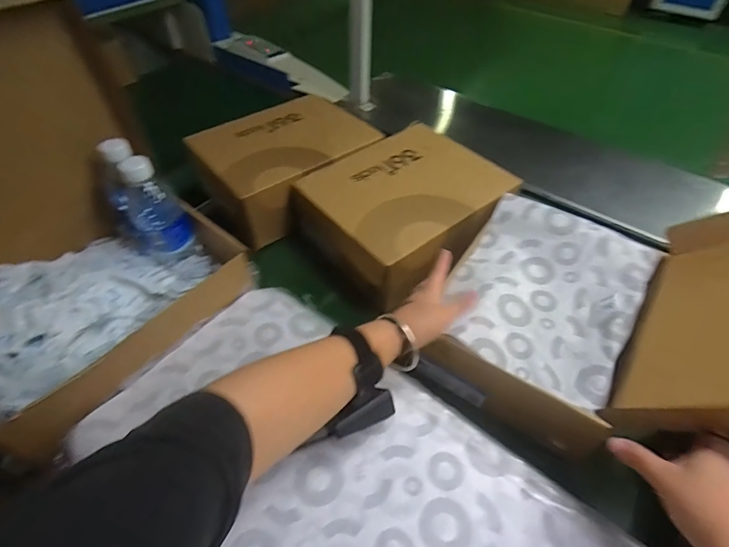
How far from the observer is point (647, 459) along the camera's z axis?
13.11 inches

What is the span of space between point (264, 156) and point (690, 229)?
60.9 cm

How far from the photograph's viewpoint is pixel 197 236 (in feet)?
1.877

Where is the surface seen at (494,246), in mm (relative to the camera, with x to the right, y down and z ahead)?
(194, -41, 605)

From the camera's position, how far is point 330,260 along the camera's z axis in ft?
2.158

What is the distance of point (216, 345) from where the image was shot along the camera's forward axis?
0.497 meters

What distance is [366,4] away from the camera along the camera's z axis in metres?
0.767

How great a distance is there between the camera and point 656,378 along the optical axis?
44.8cm

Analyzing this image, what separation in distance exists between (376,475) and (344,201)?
14.84 inches

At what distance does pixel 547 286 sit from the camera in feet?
1.823

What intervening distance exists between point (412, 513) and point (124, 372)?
33.5 cm

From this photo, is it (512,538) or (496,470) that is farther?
(496,470)

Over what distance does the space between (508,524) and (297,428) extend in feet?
0.735

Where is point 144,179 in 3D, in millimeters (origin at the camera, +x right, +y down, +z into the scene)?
(-257, -110, 476)

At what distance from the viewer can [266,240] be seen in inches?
27.76

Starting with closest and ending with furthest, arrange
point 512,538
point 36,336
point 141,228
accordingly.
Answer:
point 512,538 < point 36,336 < point 141,228

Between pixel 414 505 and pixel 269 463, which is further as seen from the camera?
pixel 414 505

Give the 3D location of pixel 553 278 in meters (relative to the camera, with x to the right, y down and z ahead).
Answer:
(0.259, 0.008, 0.560)

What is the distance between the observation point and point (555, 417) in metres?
0.471

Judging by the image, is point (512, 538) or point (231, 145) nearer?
point (512, 538)

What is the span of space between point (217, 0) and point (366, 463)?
125.3 centimetres

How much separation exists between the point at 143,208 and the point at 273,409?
342mm

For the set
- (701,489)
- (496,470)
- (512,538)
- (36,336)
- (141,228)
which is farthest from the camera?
(141,228)
